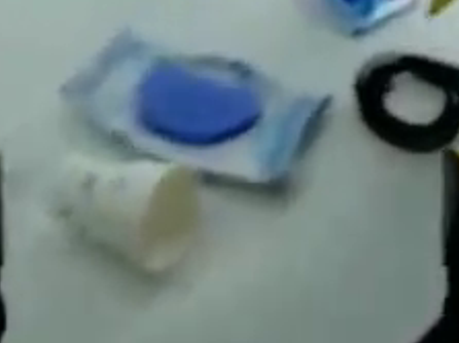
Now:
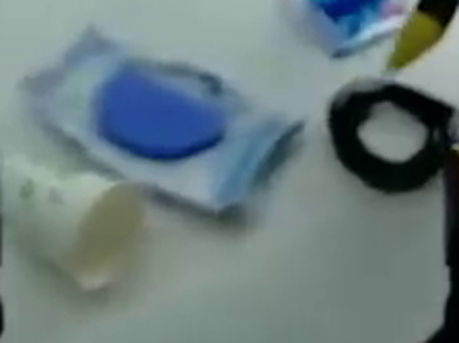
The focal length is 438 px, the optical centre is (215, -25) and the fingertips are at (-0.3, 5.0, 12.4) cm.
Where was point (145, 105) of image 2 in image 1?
[183, 96]
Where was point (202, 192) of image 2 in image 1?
[248, 168]
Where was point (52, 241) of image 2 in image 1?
[120, 225]
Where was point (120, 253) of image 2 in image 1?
[185, 231]
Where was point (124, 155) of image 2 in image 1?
[168, 143]
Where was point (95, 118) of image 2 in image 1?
[137, 112]
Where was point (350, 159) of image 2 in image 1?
[379, 126]
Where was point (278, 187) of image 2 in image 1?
[314, 158]
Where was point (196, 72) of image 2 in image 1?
[225, 62]
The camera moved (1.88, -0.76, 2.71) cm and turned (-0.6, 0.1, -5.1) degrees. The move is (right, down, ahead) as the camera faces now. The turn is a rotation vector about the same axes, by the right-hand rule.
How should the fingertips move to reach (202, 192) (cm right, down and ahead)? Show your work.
In image 1: (248, 168)
Lens distortion: noticeable, but triangulation still works here
With the camera's turn undone = (248, 168) rotated by (0.6, -0.1, 5.1) degrees = (230, 165)
Parallax in x = 230 - 202 = 28 px
Pixels from centre = 230 - 215 = 15 px
Depth = (focal length * move right - pixels from centre * move ahead) / parallax = (438 * 1.88 - 15 * 2.71) / 28 = (823.44 - 40.65) / 28 = 782.79 / 28 = 28.0 cm
Right of the camera: about -0.9 cm
Down from the camera: about 15.3 cm
From the fingertips = (right, down, depth) - fingertips = (-0.9, 15.3, 28.0) - (-0.3, 5.0, 12.4) = (-0.6, 10.3, 15.6) cm
Between the fingers? no
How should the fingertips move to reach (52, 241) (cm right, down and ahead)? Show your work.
In image 1: (120, 225)
Lens distortion: too large to triangulate
Depth by eye: about 19.0 cm
Right of the camera: about -8.7 cm
Down from the camera: about 14.2 cm
From the fingertips = (right, down, depth) - fingertips = (-8.7, 14.2, 19.0) - (-0.3, 5.0, 12.4) = (-8.4, 9.2, 6.6) cm
Between the fingers? no
